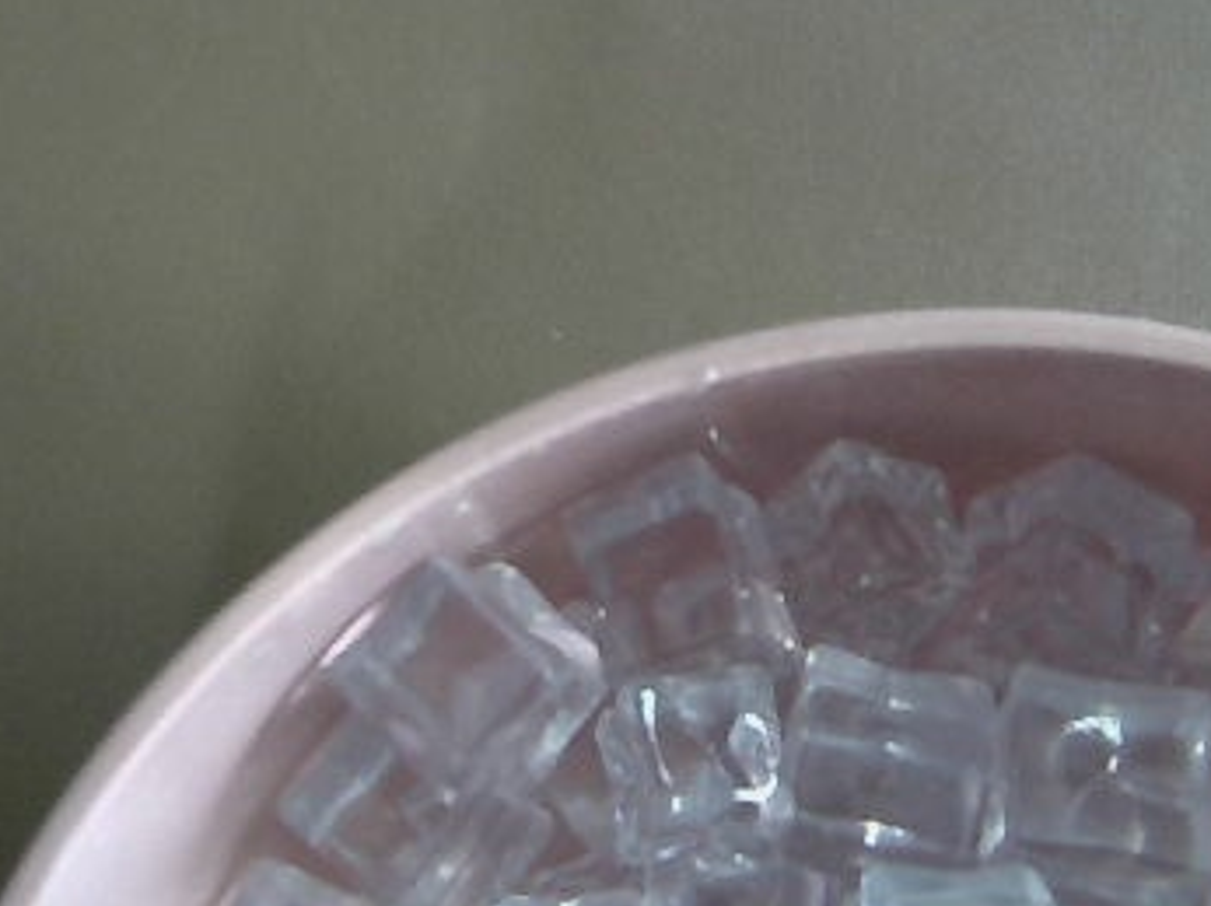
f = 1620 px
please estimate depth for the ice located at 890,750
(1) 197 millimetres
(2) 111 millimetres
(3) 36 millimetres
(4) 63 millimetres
1
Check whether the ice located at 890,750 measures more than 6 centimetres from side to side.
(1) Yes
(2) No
2
